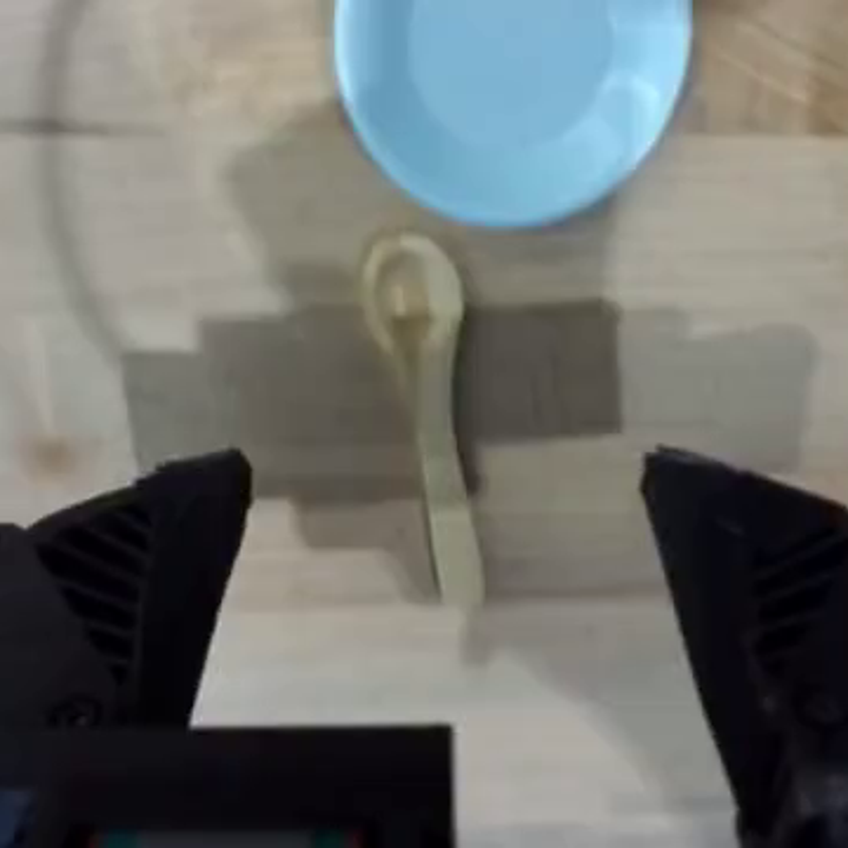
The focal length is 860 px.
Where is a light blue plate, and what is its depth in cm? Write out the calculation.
Location: (509, 95)
Endpoints: (349, 113), (670, 113)
Apparent size = 670 − 349 = 321 px
True size ≈ 7.3 cm
Distance = focal length × true size / apparent size = 860 × 7.3 / 321 = 19.6 cm
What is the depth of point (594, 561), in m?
0.26
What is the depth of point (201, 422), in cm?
23.2
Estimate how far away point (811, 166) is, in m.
0.22
